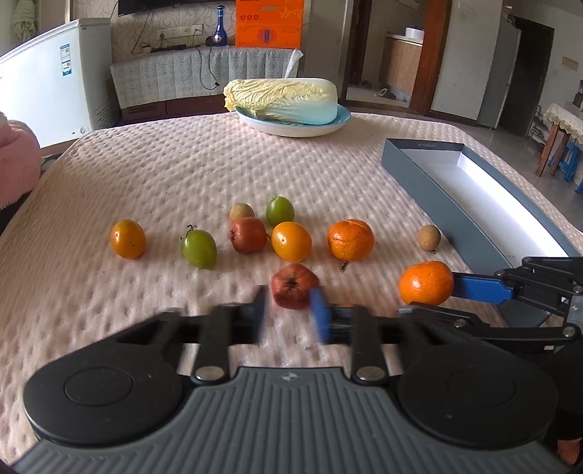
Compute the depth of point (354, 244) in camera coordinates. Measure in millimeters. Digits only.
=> 214
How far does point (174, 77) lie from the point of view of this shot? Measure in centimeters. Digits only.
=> 140.8
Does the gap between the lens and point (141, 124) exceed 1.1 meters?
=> No
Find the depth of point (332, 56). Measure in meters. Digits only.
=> 1.860
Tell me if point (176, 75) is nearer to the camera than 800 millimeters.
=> No
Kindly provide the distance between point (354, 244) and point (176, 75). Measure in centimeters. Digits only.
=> 171.4
